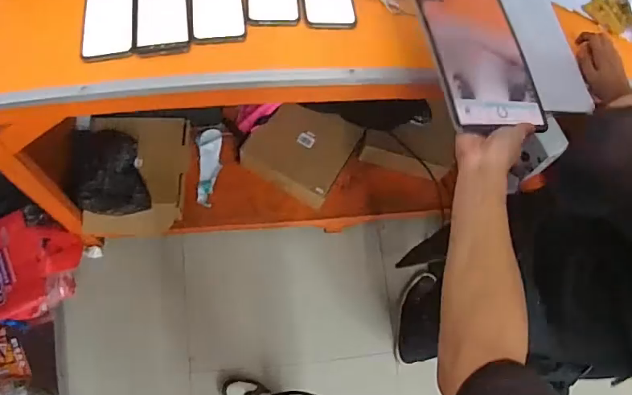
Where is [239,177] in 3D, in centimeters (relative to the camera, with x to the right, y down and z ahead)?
(-20.4, -5.3, 131.4)

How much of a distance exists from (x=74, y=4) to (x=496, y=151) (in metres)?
0.628

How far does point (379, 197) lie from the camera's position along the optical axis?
4.800 feet

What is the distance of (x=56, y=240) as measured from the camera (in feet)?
3.696

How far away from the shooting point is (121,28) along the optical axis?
64.6 cm

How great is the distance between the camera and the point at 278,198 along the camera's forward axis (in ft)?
4.388

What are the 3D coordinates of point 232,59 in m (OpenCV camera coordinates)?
(-0.115, -0.196, 0.675)

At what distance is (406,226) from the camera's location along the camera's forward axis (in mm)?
1587

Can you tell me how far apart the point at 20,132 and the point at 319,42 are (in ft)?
1.614

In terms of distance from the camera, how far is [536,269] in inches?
20.32

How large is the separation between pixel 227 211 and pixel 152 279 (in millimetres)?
285

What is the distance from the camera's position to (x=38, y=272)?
1099 millimetres

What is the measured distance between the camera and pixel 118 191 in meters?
1.145

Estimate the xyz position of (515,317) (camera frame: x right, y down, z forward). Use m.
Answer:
(0.191, 0.111, 0.431)

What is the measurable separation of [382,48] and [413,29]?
0.069 metres

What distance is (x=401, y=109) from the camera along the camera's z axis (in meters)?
1.297

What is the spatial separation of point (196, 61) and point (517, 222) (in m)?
0.467
